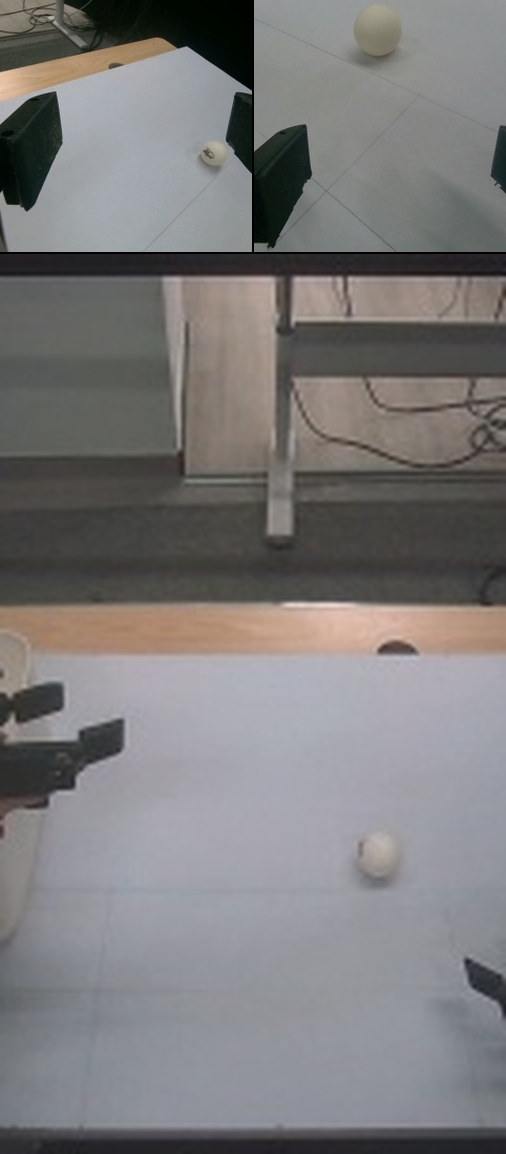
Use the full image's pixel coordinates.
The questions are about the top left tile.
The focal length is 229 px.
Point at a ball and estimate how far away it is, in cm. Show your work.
Position in the image: (213, 153)
Edges: (208, 164), (220, 141)
Size in pixels = √((220 − 208)² + (164 − 141)²) = 26 px
Actual size ≈ 4.1 cm
Depth = focal length × actual size ÷ size in pixels = 229 × 4.1 ÷ 26 = 36.1 cm
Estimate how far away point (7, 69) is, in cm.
148.8
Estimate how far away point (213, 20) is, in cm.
127.4
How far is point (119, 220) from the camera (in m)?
0.276
